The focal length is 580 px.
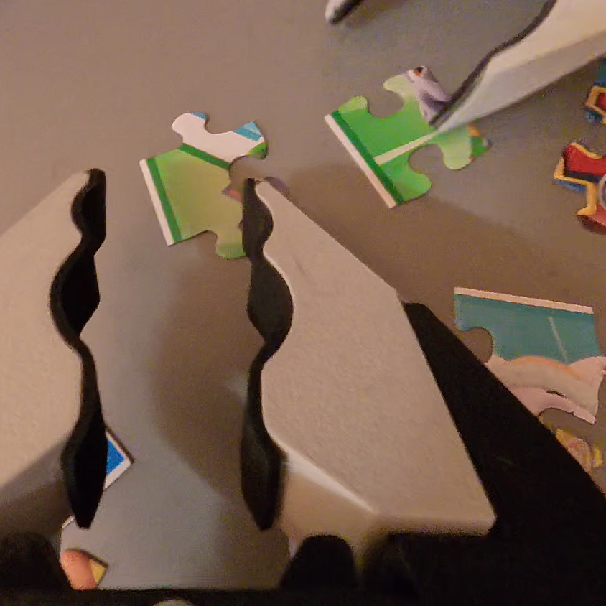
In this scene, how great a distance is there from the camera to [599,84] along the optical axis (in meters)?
0.203

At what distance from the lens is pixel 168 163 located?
17.6cm

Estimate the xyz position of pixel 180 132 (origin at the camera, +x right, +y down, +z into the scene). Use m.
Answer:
(-0.041, -0.056, 0.178)

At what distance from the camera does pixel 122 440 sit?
162 millimetres

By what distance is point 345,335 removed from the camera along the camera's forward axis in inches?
3.63

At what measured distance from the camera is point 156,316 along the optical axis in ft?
0.554

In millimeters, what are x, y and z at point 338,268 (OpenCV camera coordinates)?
(5, -7, 106)

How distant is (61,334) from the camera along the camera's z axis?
0.270 feet

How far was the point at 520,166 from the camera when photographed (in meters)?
0.194

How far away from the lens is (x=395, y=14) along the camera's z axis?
0.645ft

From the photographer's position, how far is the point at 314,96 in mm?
188

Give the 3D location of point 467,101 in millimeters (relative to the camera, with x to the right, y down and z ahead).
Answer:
(43, -57, 168)
